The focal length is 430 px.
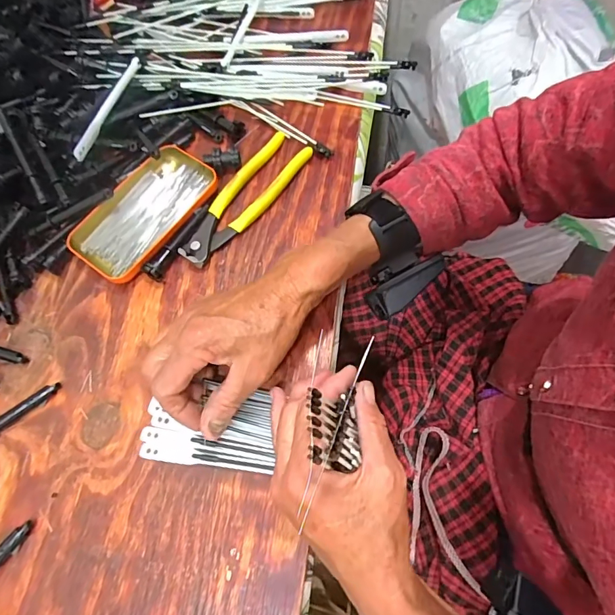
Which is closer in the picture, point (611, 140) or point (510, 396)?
point (611, 140)

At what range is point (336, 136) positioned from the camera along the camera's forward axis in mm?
446

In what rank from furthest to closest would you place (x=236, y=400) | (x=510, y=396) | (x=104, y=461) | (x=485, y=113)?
(x=485, y=113) → (x=510, y=396) → (x=104, y=461) → (x=236, y=400)

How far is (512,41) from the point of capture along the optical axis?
1.787ft

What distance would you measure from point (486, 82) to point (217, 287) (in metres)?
0.45

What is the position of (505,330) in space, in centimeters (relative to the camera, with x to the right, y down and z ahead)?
(23.6, 2.7, 50.8)

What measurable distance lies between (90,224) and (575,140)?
0.40 m

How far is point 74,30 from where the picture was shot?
0.50m

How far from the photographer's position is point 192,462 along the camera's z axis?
1.077 ft

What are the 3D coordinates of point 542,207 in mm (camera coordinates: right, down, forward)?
(179, -76, 324)

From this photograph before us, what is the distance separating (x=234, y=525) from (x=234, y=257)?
226mm

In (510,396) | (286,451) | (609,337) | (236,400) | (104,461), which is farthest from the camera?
(510,396)

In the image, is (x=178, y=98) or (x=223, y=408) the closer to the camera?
(x=223, y=408)

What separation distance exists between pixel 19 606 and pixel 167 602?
4.23 inches

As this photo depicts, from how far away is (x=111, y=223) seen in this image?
415mm

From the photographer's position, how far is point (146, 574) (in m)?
0.31

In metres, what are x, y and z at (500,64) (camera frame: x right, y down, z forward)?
(0.245, -0.309, 0.540)

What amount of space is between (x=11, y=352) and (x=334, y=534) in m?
0.31

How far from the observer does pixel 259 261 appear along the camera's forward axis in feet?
1.30

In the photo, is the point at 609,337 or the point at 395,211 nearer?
the point at 609,337

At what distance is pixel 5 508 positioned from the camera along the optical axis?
1.078ft

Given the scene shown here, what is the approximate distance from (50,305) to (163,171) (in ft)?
0.56

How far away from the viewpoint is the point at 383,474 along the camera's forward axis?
258 millimetres
